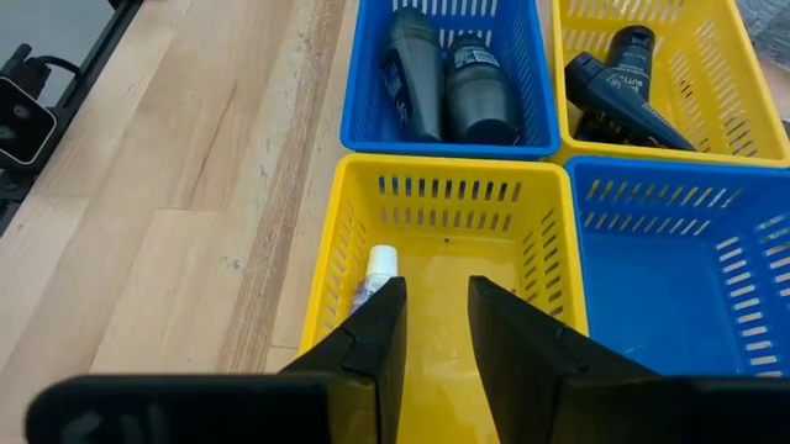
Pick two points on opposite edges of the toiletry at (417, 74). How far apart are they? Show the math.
Real span: about 3.7 cm
Edges: (384, 79), (442, 72)
Span in pixels = sqrt((442 - 384)^2 + (79 - 72)^2) = 58 px
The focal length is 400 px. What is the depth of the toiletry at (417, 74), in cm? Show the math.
Distance = focal length * real span / span in pixels = 400 * 3.7 / 58 = 25.5 cm
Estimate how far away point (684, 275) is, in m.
0.226
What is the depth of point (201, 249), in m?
0.240
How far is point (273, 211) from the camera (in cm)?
25.2
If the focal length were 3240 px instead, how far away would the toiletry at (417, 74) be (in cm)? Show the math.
Distance = focal length * real span / span in pixels = 3240 * 3.7 / 58 = 206.7 cm
